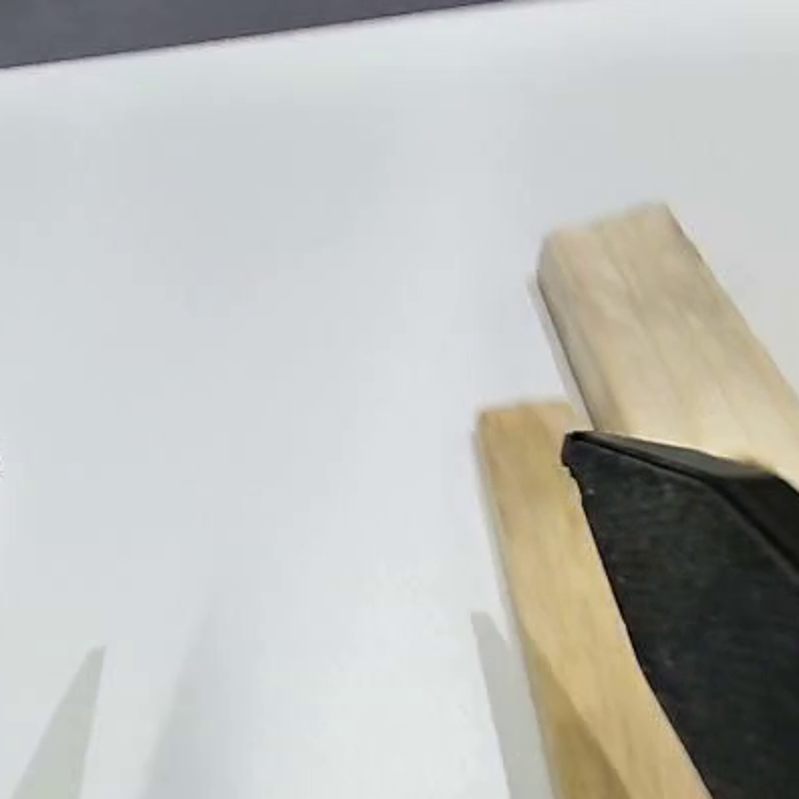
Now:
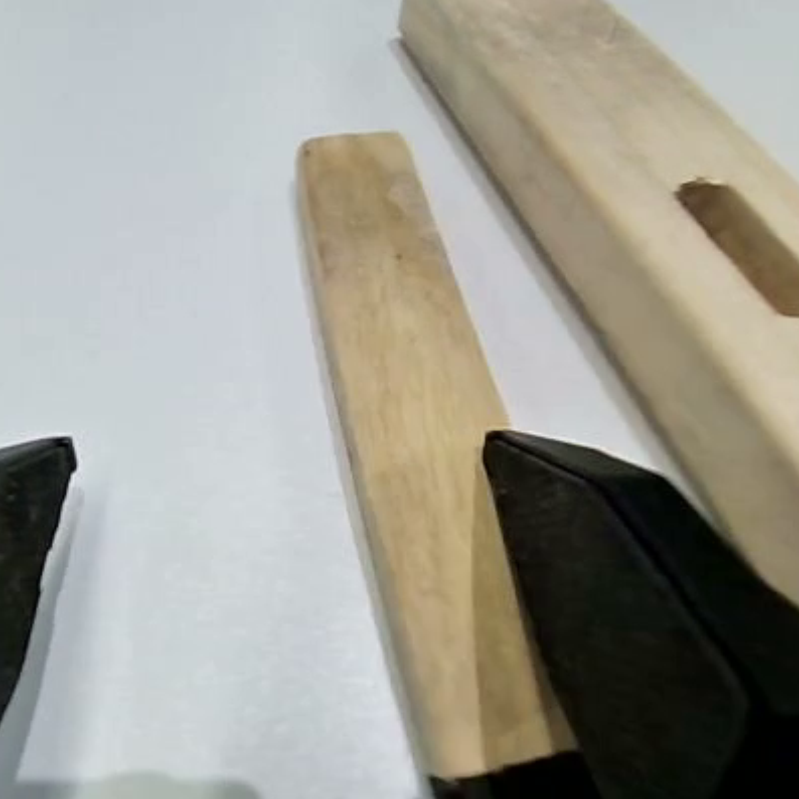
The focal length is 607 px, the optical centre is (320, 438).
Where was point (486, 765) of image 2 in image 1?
out of view
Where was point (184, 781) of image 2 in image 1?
out of view
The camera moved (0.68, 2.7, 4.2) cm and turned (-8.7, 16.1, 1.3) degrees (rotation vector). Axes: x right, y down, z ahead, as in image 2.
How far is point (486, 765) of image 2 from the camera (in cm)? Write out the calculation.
In image 1: out of view, so can't triangulate
Depth by eye ≈ 7.3 cm
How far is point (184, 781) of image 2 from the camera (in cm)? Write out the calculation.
In image 1: out of view, so can't triangulate
Depth by eye ≈ 8.1 cm
